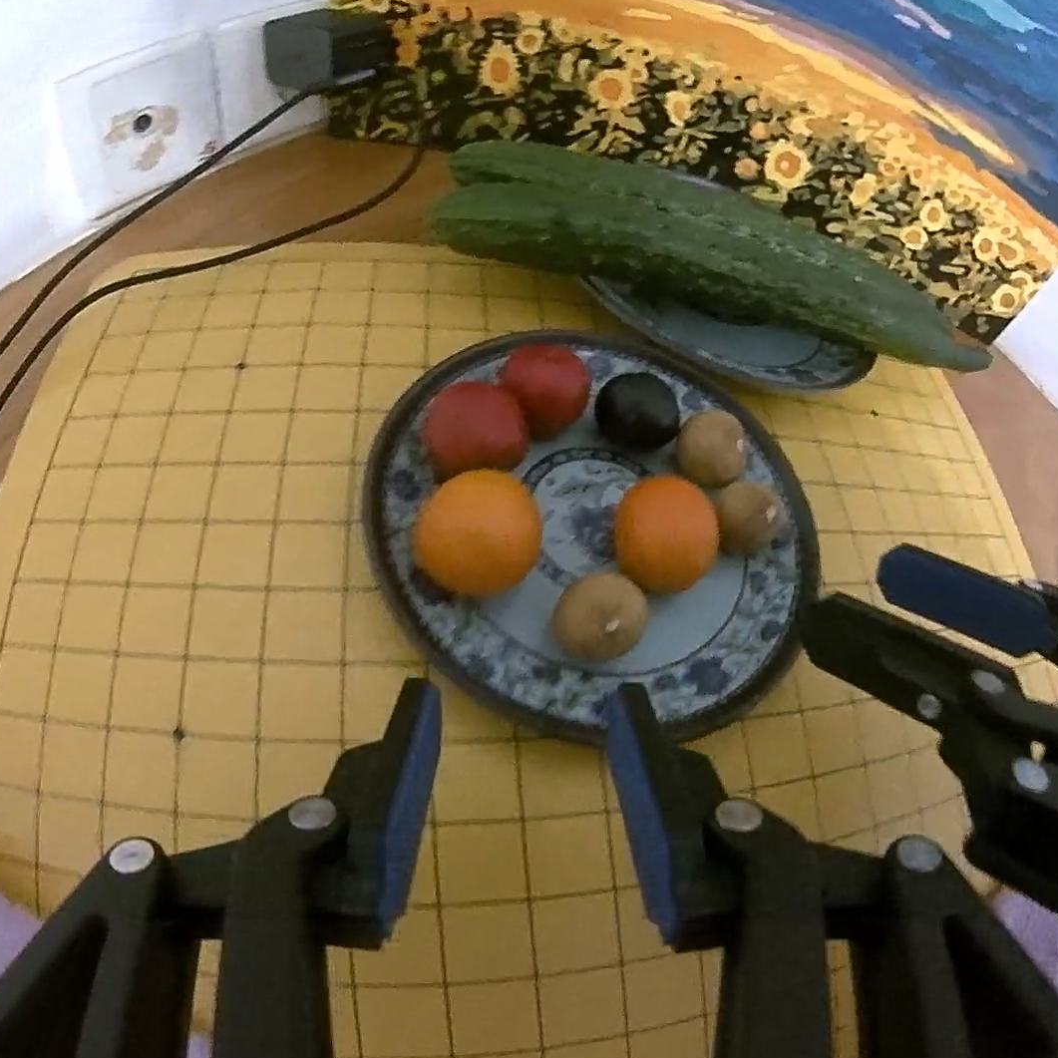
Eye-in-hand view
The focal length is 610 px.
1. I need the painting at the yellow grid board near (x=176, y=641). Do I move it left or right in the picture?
left
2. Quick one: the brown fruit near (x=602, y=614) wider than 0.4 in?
Yep
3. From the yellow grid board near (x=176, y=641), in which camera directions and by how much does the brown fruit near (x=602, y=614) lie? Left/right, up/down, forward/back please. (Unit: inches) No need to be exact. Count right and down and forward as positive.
(5, 0, 0)
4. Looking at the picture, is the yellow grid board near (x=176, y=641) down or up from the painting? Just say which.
down
